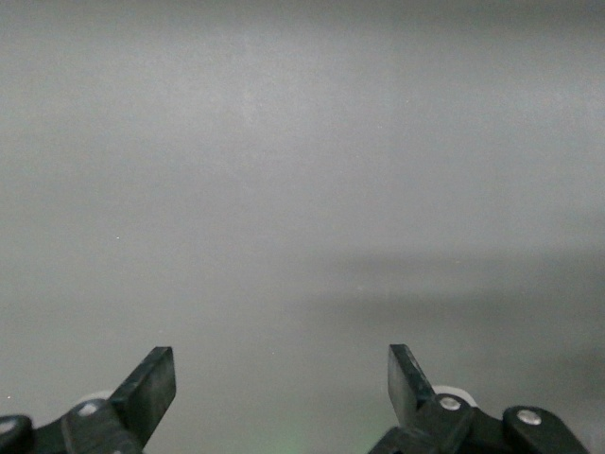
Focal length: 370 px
From the camera, how far is the point at <456, 338>?
Options: 59 cm | 31 cm
=> 59 cm
Are the camera and the point at <233, 134> separated by more than 80 cm?
Options: No | Yes
=> No
Kindly provide the distance between the point at <233, 134> and the point at <456, 338>.
Options: 48 cm | 34 cm | 67 cm
=> 48 cm
For this image, determine the depth of the point at <384, 356>.
Options: 60 cm | 120 cm
=> 60 cm
Tell me the distance from the camera to the point at <52, 117>.
Options: 26 cm | 251 cm | 118 cm | 56 cm
=> 56 cm
distance the point at <369, 311> and the point at <566, 112>
Options: 41 cm | 84 cm
=> 41 cm
I'd like to know the distance between the point at <323, 357> and the point at <384, 356>.
Options: 15 cm | 10 cm
=> 10 cm
Please tell me the depth of the point at <323, 357> as seen from the camera.
Options: 29 cm | 130 cm | 277 cm | 61 cm
=> 61 cm
